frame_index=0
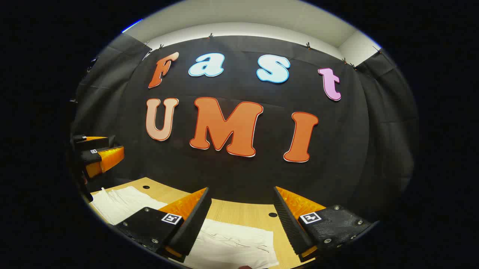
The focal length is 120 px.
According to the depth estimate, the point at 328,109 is 534 millimeters from the camera.
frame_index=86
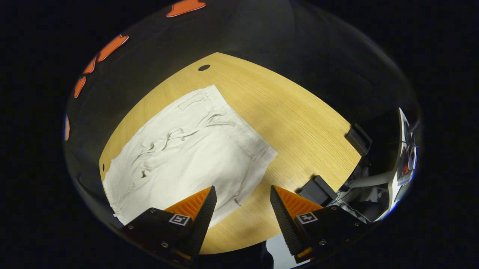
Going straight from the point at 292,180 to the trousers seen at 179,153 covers 237 millimeters.
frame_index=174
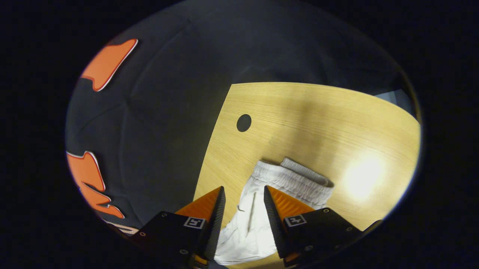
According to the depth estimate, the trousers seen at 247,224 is 209 millimeters from the camera.
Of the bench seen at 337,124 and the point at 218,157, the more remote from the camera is the point at 218,157.
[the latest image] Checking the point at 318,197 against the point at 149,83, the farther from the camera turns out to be the point at 149,83.
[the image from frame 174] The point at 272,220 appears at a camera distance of 78 millimeters.
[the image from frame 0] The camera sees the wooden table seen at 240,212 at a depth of 532 millimeters.
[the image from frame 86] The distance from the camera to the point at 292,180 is 194 millimeters.
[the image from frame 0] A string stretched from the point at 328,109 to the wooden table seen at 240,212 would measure 820 millimeters.
